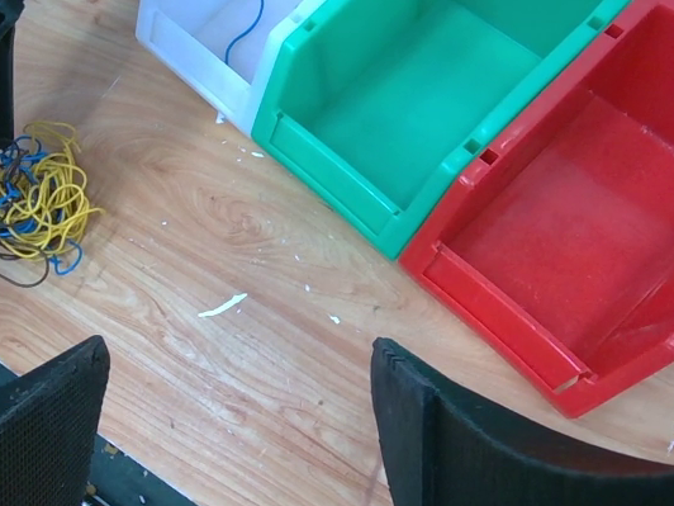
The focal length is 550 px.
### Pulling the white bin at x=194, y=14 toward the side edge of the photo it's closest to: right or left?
left

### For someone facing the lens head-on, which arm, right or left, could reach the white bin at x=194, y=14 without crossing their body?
right

